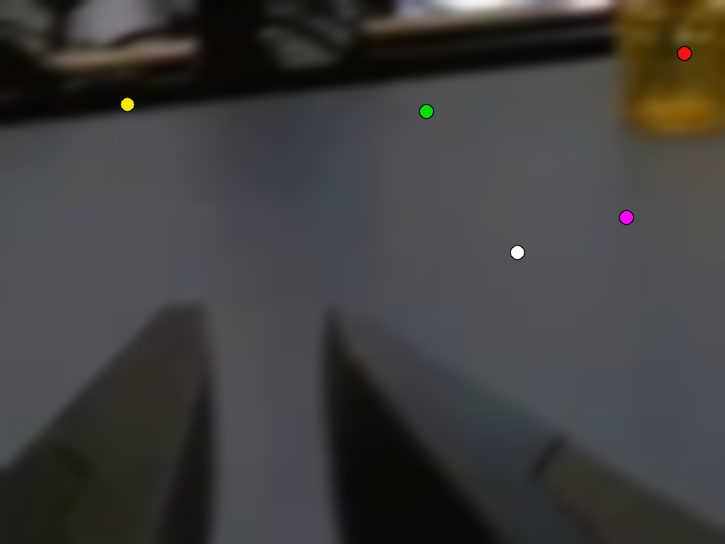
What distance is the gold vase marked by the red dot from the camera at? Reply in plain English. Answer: Measured from the camera, the gold vase marked by the red dot is 0.620 metres away.
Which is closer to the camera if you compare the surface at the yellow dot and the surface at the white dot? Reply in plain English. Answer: Between the surface at the yellow dot and the surface at the white dot, the lens is nearest to the surface at the white dot.
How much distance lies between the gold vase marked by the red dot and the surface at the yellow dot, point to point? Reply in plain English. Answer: The gold vase marked by the red dot and the surface at the yellow dot sit about 0.366 metres from each other.
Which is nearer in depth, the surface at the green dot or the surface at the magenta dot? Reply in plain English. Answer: Of the surface at the green dot and the surface at the magenta dot, the shallower in depth is the surface at the magenta dot.
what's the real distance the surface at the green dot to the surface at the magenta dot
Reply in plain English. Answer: distance from the surface at the green dot to the surface at the magenta dot is roughly 0.189 metres
